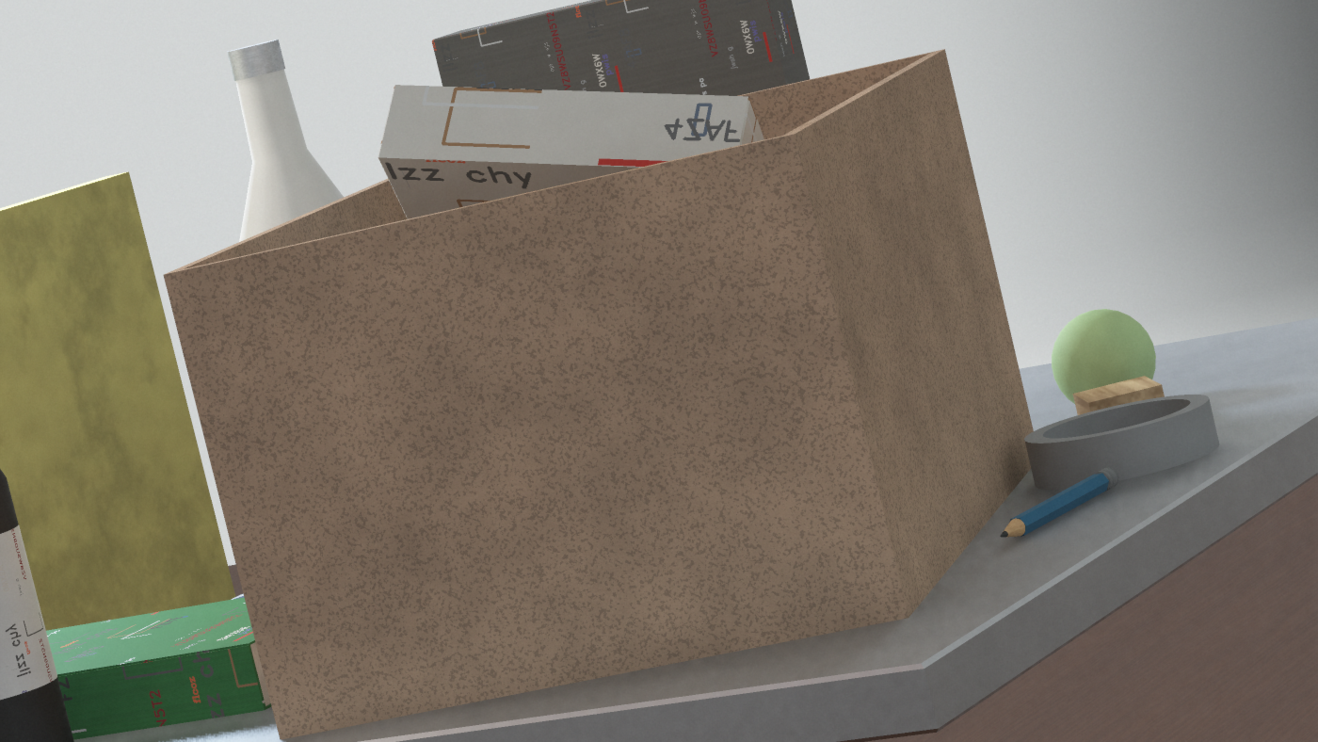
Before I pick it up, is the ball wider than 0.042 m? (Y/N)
Y
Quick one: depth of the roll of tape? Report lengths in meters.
~2.31 m
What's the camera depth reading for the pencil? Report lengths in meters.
~2.25 m
